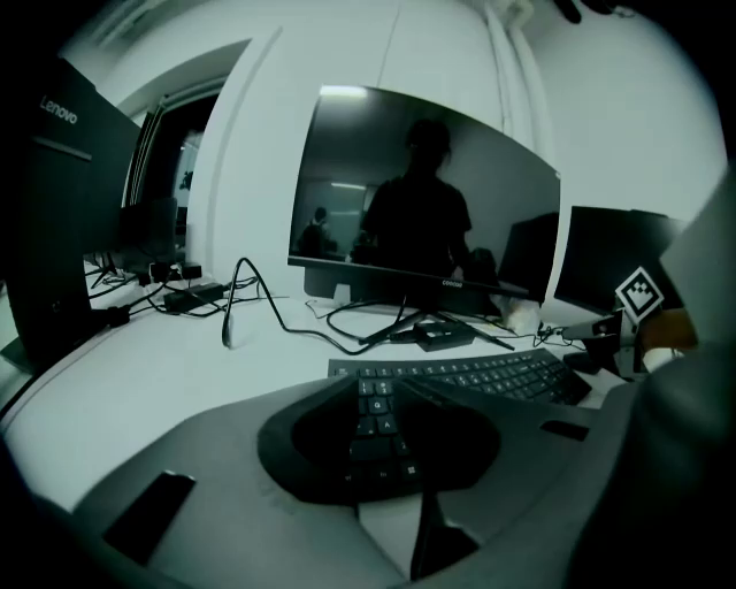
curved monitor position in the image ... column 426, row 207
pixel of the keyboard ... column 484, row 376
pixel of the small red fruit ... small red fruit not found
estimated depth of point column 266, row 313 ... 31.5 centimeters
